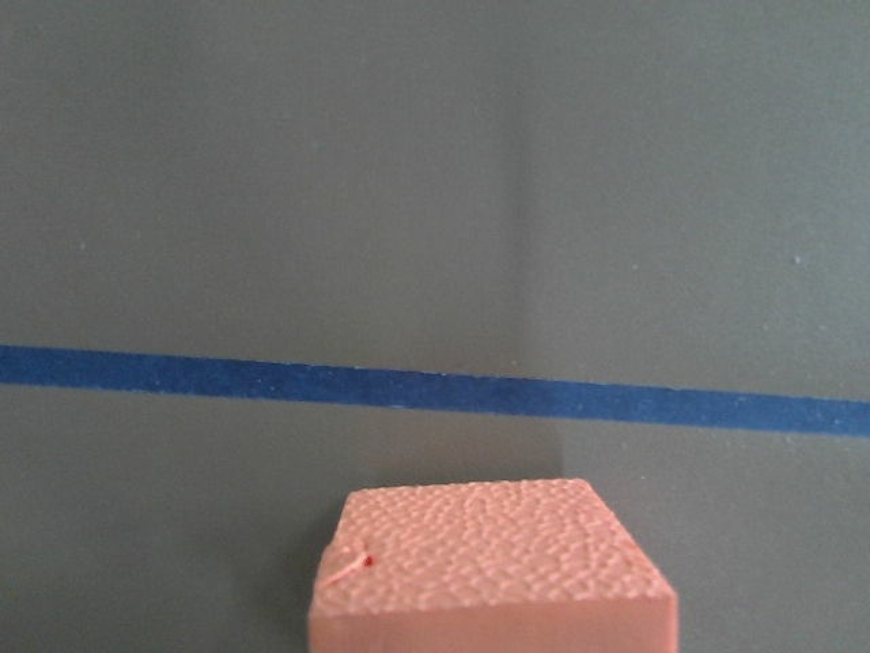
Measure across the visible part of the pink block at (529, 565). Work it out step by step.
Real span ≈ 6.0 cm
Edges: (320, 565), (654, 565)
Span in the image = 654 - 320 = 334 px
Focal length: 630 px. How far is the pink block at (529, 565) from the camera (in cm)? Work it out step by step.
Distance from the camera = focal length × real span / span in the image = 630 × 6.0 / 334 = 11.3 cm
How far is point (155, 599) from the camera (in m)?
0.164
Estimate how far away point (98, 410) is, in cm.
16.0
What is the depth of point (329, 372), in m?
0.162
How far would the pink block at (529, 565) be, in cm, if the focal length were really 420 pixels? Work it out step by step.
Distance from the camera = focal length × real span / span in the image = 420 × 6.0 / 334 = 7.5 cm
